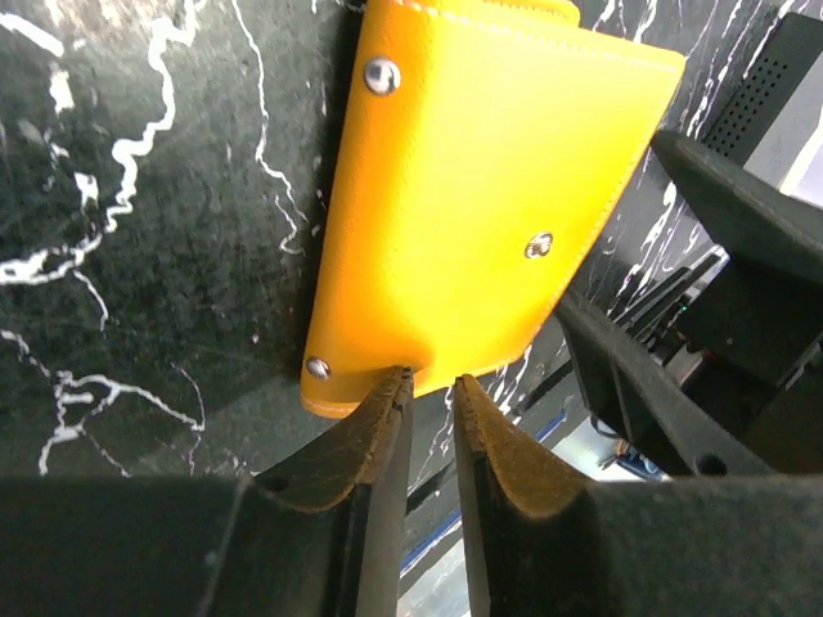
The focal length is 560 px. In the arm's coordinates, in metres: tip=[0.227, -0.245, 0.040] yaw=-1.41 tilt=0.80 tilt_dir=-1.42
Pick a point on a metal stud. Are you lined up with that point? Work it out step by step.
Metal stud: at (382, 71)
Spot straight below the gripper: (414, 367)
Offset right in the picture ~ 0.006 m, after correcting for the viewing angle (in raw pixels, the point is left of the landing spot)
Offset up in the picture ~ 0.078 m
Picture right, in the arm's axes = (cos(yaw), sin(yaw)) = (cos(-1.41), sin(-1.41)) = (0.160, -0.987)
Picture up, in the arm's axes = (-sin(yaw), cos(yaw)) = (0.987, 0.160)
Move = offset right * picture right + offset up * picture up = 0.006 * (0.160, -0.987) + 0.078 * (0.987, 0.160) = (0.078, 0.007) m
Target = tip + move = (0.227, -0.245) + (0.078, 0.007) = (0.305, -0.238) m
Distance to move = sqrt(0.078**2 + 0.007**2) = 0.078 m
Lined up (within 0.02 m)? 0.078 >= 0.02, so no
